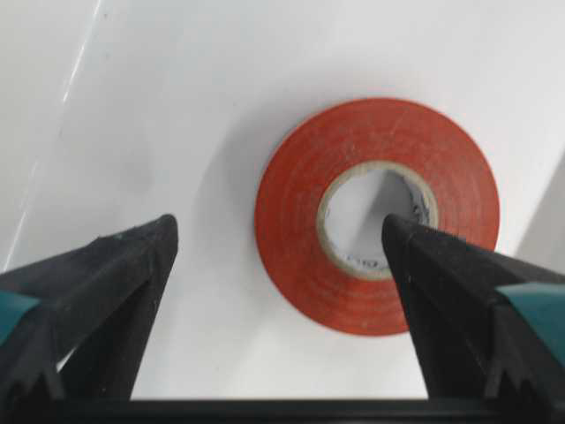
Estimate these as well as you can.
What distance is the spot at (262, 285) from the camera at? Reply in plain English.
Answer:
Roughly 19.1 cm.
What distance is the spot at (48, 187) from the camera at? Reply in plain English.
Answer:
Roughly 18.3 cm.
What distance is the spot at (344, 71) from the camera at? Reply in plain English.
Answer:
Roughly 18.0 cm.
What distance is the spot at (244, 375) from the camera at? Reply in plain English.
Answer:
Roughly 19.6 cm.
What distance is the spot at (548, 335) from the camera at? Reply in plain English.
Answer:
Roughly 8.9 cm.
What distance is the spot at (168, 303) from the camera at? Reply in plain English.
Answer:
Roughly 19.1 cm.
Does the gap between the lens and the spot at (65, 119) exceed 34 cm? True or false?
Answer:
False.
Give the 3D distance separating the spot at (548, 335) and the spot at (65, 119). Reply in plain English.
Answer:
About 15.1 cm apart.
